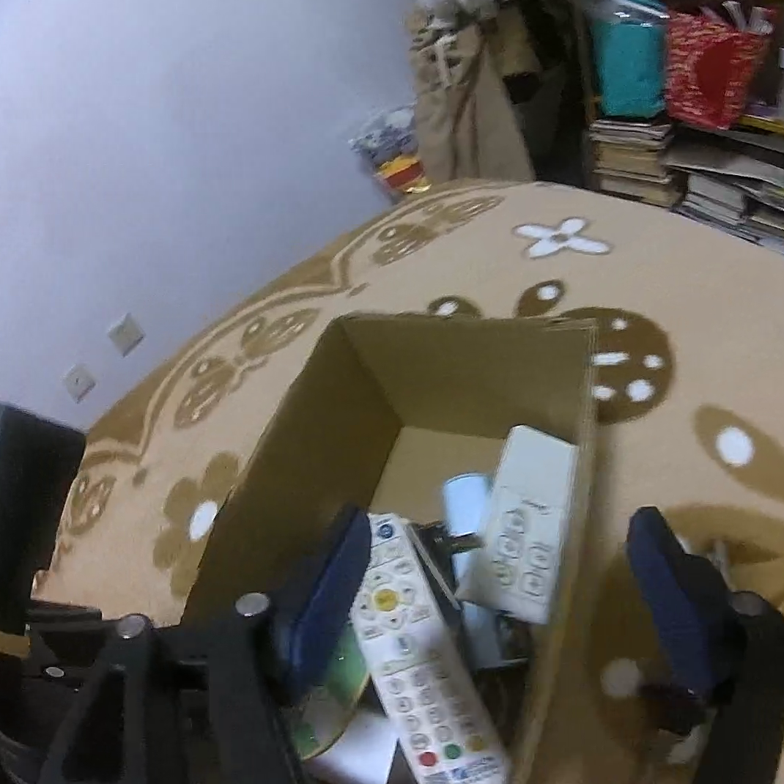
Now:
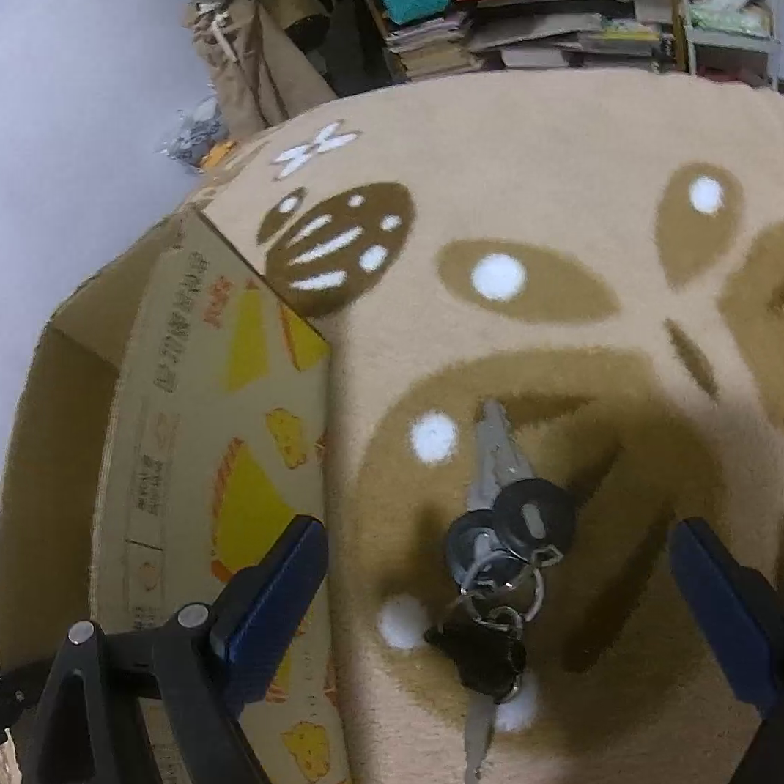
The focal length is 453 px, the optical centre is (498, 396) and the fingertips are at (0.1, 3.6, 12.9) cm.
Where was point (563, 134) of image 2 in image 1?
out of view
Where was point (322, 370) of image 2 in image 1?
[595, 470]
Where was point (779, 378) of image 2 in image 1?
out of view
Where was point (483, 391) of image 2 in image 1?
[715, 531]
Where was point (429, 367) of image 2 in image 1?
[678, 500]
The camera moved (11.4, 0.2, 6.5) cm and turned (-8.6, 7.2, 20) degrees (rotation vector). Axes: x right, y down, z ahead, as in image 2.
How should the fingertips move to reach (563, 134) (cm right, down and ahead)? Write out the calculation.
In image 1: out of view, so can't triangulate
Estimated depth ≈ 25.8 cm
Right of the camera ≈ 4.3 cm
Down from the camera ≈ -17.1 cm
From the fingertips = (right, down, depth) − fingertips = (4.3, -17.1, 25.8) − (0.1, 3.6, 12.9) = (4.2, -20.7, 12.9) cm
Would closing now pinch that exact spot? no
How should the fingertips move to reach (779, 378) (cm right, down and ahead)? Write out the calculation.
In image 1: out of view, so can't triangulate
Estimated depth ≈ 15.4 cm
Right of the camera ≈ 11.1 cm
Down from the camera ≈ -0.7 cm
From the fingertips = (right, down, depth) − fingertips = (11.1, -0.7, 15.4) − (0.1, 3.6, 12.9) = (11.0, -4.3, 2.5) cm
Would closing now pinch that exact spot? no
